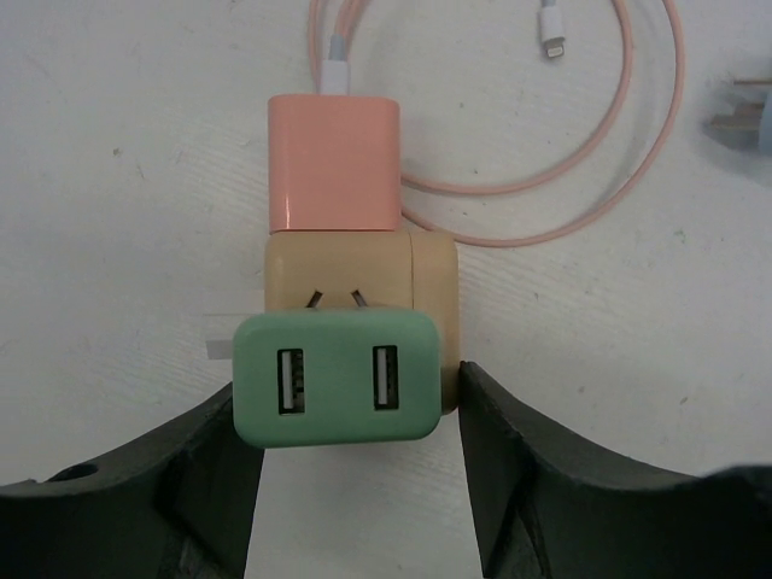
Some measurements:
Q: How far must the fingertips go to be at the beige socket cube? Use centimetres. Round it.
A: 4
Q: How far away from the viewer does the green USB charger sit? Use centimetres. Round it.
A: 10
